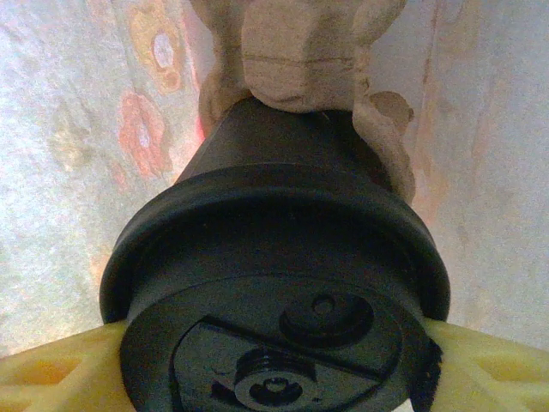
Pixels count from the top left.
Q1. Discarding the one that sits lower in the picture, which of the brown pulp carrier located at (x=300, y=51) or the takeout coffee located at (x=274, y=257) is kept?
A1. the brown pulp carrier

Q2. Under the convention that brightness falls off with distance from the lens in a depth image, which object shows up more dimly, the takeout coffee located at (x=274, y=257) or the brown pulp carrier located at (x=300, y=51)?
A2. the brown pulp carrier

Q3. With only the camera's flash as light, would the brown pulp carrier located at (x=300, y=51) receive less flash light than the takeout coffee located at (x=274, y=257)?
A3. yes

